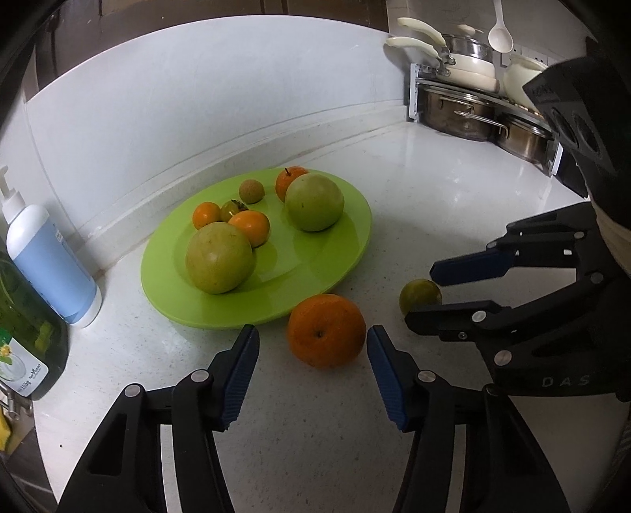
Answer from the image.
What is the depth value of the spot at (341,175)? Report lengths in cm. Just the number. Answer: 30.2
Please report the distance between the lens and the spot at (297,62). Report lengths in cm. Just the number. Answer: 27.2
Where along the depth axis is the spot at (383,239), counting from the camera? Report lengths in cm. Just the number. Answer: 20.7
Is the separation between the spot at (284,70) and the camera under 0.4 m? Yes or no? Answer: yes
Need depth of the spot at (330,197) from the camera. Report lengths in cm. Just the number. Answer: 19.0
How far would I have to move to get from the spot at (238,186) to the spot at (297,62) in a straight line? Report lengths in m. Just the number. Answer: 0.224
